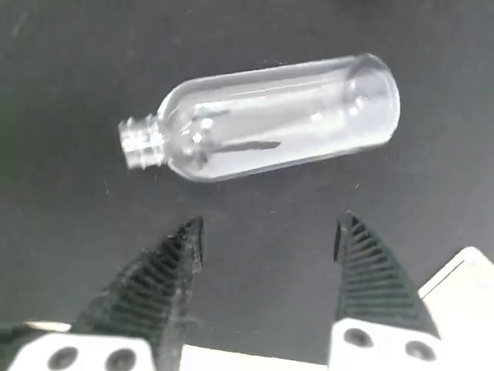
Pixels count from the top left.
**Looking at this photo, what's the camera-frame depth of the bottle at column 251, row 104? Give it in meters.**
0.157

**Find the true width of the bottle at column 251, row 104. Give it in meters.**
0.050

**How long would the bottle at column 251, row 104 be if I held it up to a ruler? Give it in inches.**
5.5

